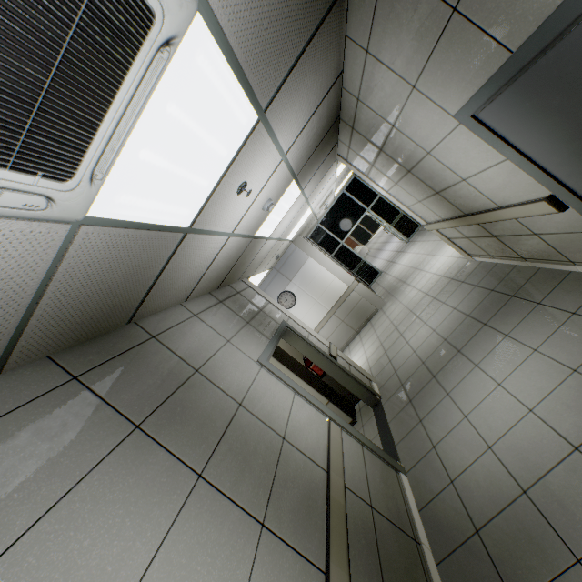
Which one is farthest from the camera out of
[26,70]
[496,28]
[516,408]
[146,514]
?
[516,408]

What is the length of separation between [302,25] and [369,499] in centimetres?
366

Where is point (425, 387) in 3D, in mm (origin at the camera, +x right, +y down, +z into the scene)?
(1936, 1398, 4199)

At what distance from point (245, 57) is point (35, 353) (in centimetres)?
199

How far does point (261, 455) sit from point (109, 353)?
1369 mm

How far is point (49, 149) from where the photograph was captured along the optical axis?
93 cm

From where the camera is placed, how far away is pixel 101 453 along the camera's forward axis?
5.04 ft

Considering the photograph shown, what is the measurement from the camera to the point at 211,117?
161 centimetres

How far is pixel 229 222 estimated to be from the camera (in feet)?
9.69

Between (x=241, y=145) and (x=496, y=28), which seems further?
(x=241, y=145)

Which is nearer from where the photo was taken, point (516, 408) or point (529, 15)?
point (529, 15)

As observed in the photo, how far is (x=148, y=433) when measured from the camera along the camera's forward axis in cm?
180

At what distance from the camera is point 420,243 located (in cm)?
971

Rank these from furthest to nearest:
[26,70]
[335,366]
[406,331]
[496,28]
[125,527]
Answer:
1. [406,331]
2. [335,366]
3. [496,28]
4. [125,527]
5. [26,70]

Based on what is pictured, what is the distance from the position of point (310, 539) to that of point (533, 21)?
3154mm

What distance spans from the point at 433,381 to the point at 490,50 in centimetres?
373

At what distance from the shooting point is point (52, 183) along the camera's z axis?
1.01 meters

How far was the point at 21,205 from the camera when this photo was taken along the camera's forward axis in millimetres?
976

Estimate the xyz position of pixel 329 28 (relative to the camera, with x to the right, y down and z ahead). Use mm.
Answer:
(276, -1872, 2076)

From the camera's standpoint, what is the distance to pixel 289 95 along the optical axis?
87.7 inches

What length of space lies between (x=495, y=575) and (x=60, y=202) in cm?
341

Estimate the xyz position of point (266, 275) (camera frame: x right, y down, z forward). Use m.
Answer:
(-0.72, -0.47, 8.68)

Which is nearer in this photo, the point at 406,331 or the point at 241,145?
the point at 241,145
